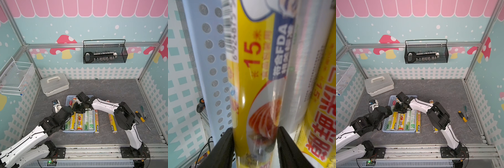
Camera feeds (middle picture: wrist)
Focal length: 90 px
TCP delta to the basket at [209, 69] ... 2.2 in to the left; 1.9 in up; 1.8 in forward
